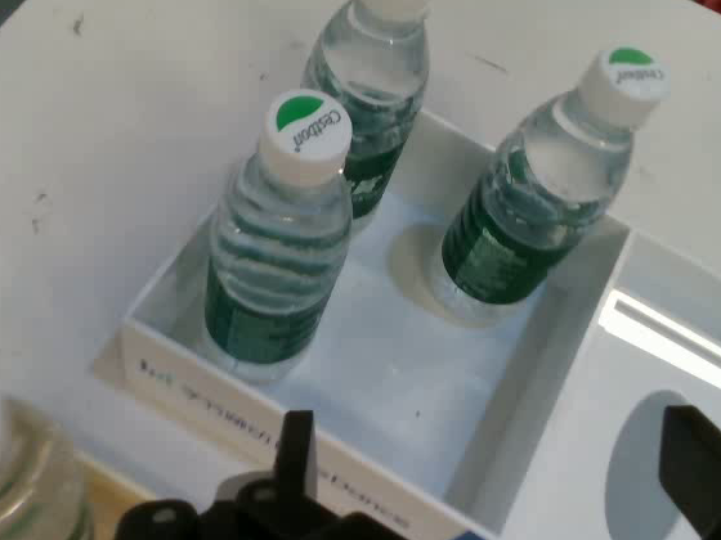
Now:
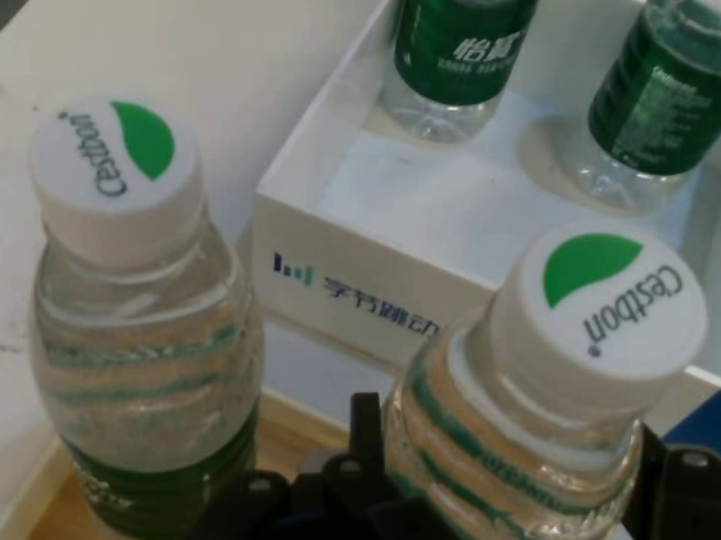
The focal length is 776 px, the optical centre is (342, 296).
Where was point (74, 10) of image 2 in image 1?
[6, 78]
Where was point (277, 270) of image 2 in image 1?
[144, 370]
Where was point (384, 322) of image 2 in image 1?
[230, 423]
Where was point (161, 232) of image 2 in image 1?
out of view
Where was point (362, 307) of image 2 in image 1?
[211, 410]
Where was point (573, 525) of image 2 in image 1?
out of view
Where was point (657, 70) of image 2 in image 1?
[485, 230]
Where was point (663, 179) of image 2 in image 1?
[496, 305]
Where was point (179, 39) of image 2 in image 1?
[100, 115]
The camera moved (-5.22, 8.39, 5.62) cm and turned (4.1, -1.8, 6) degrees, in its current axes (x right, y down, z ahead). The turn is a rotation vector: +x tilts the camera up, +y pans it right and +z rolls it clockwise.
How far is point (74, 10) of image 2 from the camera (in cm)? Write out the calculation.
In image 1: (6, 78)
Lens distortion: small
With the camera's turn undone = (6, 78) rotated by (-4.1, 1.8, -6) degrees = (22, 173)
Disparity in y = 173 - 10 = 163 px
Pixels from centre = 173 - 296 = -123 px
Depth = (focal length * move down - pixels from centre * move ahead) / disparity = (776 * 8.39 - (-123) * 5.62) / 163 = (6510.64 - (-691.26)) / 163 = 7201.9 / 163 = 44.2 cm
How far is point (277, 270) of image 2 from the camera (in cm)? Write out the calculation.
In image 1: (144, 370)
Lens distortion: small
With the camera's turn undone = (144, 370) rotated by (-4.1, 1.8, -6) degrees = (180, 445)
Disparity in y = 445 - 270 = 175 px
Pixels from centre = 445 - 296 = 149 px
Depth = (focal length * move down - pixels from centre * move ahead) / disparity = (776 * 8.39 - 149 * 5.62) / 175 = (6510.64 - 837.38) / 175 = 5673.26 / 175 = 32.4 cm
